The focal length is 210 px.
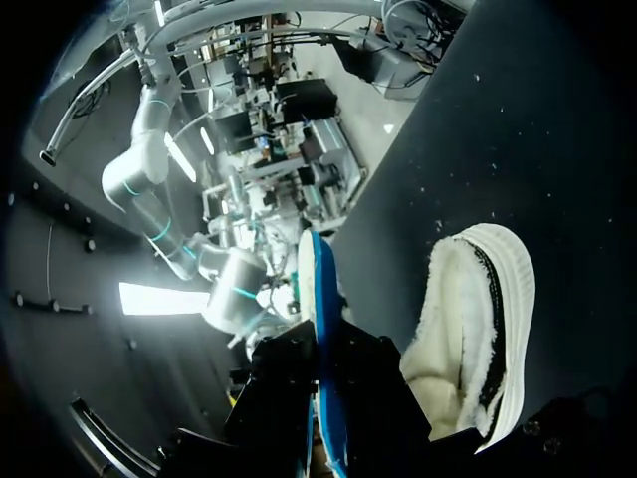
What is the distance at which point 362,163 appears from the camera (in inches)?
68.58

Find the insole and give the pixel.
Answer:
(316, 288)

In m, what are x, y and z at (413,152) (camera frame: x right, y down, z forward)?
(0.090, -0.092, 0.183)

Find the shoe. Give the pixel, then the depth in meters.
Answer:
(478, 329), 0.096 meters

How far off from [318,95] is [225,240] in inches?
62.40

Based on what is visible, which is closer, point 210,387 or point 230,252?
point 230,252

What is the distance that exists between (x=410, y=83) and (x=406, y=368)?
0.986 metres

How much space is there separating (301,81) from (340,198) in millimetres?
1422

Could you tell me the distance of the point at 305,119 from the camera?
1.831 m

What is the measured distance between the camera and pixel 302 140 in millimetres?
1949

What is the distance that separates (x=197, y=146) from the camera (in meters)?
4.192

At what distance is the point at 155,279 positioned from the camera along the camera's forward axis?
7.667 feet

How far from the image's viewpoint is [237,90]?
3.967m

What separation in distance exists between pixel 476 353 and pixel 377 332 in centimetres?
40.5

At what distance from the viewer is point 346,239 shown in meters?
0.500

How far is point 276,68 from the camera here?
2.618 m

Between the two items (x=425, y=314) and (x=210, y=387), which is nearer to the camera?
(x=425, y=314)

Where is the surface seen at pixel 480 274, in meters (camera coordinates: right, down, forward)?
(0.090, 0.017, 0.097)

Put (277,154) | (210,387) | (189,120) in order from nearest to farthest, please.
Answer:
1. (277,154)
2. (210,387)
3. (189,120)
